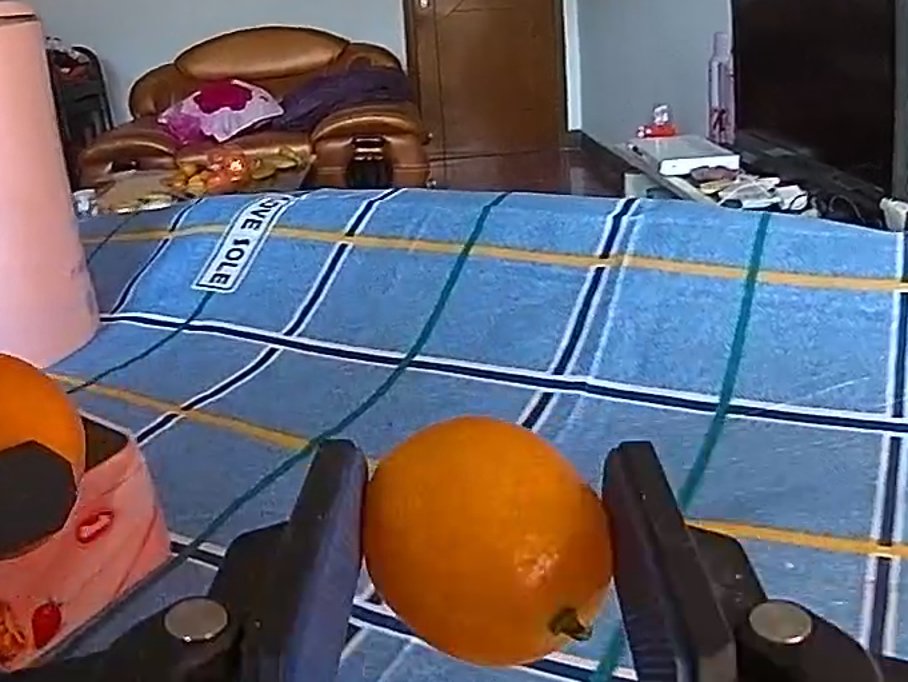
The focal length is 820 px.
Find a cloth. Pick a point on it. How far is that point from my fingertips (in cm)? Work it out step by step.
Where the fingertips would meet: at (486, 478), depth ≈ 12.9 cm
Cloth: at (228, 107), depth ≈ 350.5 cm
Forward = object depth − fingertip depth = 350.5 − 12.9 = 337.6 cm
Right of the fingertips ≈ -112.0 cm
Down from the fingertips ≈ -68.2 cm
Total distance = √(forward² + right² + down²) = √(337.6² + (-112.0)² + (-68.2)²) = 362.2 cm
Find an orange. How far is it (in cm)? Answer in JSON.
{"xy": [487, 541], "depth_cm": 10.3}
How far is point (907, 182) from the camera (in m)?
1.47
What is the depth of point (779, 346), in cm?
35.9
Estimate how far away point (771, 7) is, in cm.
187.2
